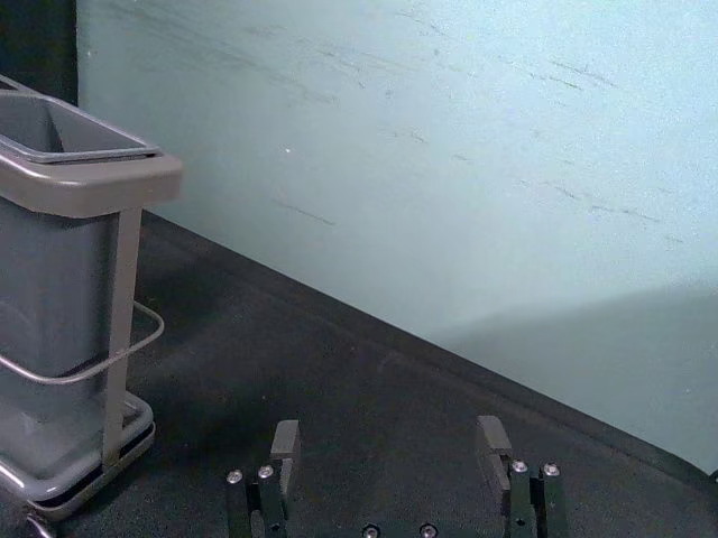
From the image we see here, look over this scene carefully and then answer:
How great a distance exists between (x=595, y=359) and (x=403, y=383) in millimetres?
483

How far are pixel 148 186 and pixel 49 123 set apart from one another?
7.7 cm

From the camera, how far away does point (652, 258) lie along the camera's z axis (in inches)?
23.99

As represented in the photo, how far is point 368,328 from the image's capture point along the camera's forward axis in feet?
1.326

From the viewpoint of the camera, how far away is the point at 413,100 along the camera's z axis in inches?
25.26

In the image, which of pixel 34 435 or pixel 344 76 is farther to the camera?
pixel 344 76

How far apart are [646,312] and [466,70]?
1.429 feet

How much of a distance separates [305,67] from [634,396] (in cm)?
73.1

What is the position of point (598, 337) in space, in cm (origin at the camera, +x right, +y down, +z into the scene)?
(37.3, 10.5, 68.1)

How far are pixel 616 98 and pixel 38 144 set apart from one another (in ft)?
2.010

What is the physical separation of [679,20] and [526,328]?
1.468 ft

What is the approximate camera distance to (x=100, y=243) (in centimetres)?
16.5

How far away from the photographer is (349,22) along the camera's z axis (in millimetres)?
632

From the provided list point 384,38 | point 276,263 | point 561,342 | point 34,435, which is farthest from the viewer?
point 276,263

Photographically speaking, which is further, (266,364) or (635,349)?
(635,349)

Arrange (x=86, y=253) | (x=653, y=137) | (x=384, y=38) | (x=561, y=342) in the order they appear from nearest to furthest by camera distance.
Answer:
(x=86, y=253) < (x=653, y=137) < (x=384, y=38) < (x=561, y=342)

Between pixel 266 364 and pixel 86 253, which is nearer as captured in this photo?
pixel 86 253

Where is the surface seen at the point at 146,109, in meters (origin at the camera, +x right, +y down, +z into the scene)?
(-0.390, -0.297, 0.808)

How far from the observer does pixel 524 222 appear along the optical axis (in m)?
0.652

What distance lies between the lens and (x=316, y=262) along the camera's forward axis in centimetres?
80.5

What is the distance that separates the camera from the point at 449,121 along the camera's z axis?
2.086 ft

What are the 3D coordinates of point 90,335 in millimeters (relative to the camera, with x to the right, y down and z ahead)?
(-112, 28, 184)

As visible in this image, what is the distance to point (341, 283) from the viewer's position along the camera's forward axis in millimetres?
802
